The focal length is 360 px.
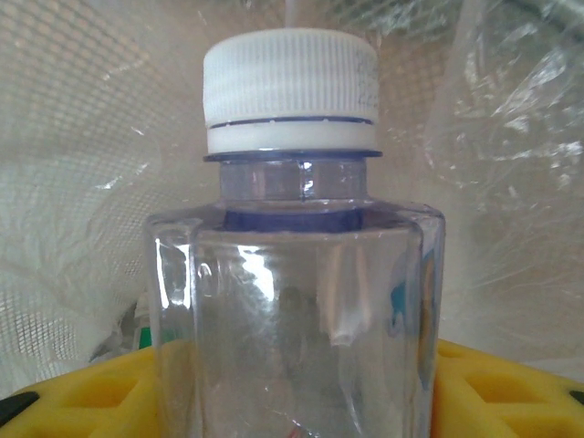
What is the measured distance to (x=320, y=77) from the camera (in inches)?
2.49

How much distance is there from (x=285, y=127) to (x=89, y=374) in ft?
0.200

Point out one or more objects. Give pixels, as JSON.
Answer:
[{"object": "clear bottle", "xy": [297, 301]}]

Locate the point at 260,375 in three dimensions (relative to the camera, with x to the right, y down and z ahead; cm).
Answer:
(-0.5, 2.6, 6.1)

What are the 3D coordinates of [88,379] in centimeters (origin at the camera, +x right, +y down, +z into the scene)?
(-3.9, 3.0, 6.9)

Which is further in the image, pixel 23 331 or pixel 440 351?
pixel 23 331

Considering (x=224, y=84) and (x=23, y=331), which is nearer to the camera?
(x=224, y=84)

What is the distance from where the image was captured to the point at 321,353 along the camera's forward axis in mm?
61

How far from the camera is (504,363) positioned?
0.072 meters

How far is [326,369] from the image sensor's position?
0.199 feet

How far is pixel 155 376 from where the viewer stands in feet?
0.229

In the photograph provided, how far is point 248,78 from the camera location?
0.063m

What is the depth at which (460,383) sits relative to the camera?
0.065m

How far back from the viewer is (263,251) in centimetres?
5.7

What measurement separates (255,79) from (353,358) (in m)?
0.051

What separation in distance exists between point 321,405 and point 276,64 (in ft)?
0.194
